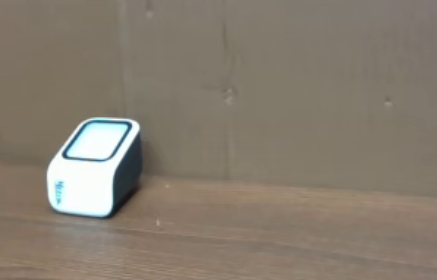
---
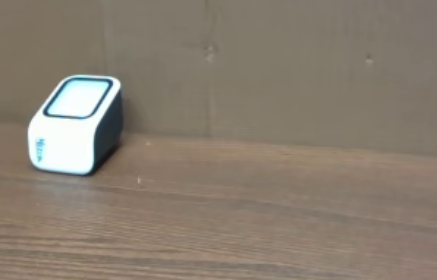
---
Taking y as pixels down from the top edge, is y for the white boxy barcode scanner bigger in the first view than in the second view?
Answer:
yes
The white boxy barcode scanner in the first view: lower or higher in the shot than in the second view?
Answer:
lower
